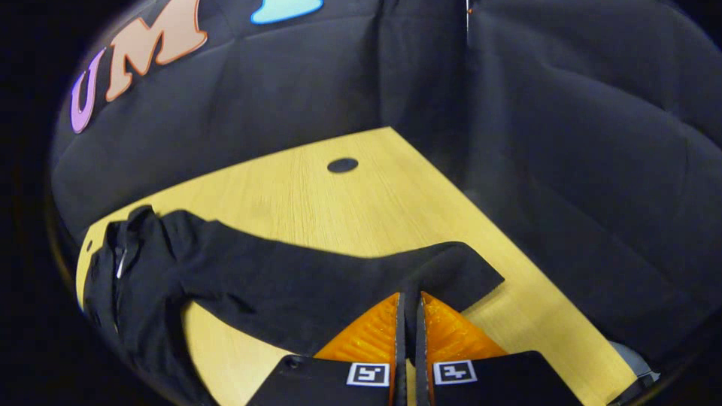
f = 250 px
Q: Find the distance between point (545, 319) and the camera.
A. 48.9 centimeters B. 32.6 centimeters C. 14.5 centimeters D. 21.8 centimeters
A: C
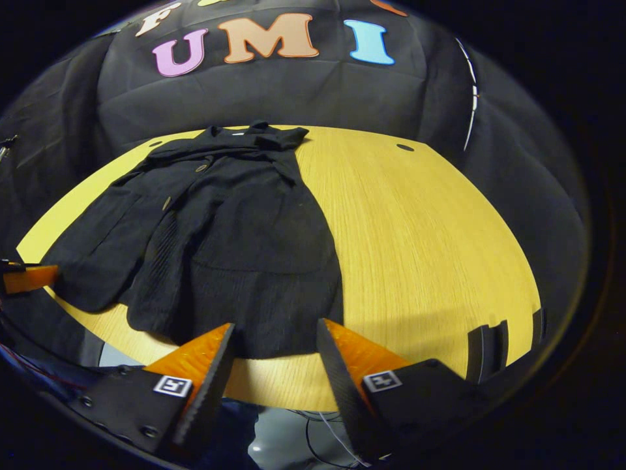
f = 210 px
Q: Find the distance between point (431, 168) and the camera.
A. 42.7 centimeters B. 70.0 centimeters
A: A
